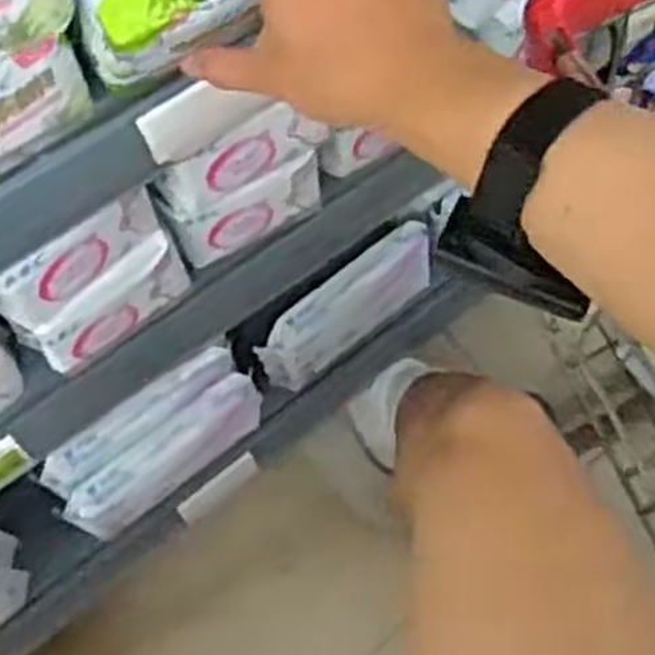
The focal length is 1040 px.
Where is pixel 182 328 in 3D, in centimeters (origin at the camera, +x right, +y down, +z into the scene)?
(-10.7, -0.2, 78.4)

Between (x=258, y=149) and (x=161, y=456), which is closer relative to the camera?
(x=258, y=149)

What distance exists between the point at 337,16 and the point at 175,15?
83 mm

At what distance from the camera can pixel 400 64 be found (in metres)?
0.408

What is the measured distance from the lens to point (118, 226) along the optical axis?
25.44 inches

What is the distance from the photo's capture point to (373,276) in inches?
37.33

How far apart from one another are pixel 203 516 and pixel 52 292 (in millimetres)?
420

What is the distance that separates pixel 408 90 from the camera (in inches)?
16.06

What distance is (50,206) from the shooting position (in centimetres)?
56.1

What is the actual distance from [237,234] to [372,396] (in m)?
0.340

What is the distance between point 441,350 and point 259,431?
258 millimetres

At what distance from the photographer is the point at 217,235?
72.7 centimetres

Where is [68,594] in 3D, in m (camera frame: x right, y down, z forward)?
(-0.237, 0.239, 1.017)

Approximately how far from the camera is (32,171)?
0.527 meters

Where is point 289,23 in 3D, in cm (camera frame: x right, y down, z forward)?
(-1.7, -13.0, 43.3)

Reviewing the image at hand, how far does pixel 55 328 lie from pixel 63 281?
0.040 meters

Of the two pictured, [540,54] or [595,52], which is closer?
[540,54]

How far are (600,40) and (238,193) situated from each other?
1.172ft

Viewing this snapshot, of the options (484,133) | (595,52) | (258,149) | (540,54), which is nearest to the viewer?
(484,133)

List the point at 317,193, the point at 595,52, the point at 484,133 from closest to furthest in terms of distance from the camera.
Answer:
the point at 484,133
the point at 317,193
the point at 595,52

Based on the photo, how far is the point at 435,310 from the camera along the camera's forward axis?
103.7cm

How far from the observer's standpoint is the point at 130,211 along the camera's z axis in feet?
2.108
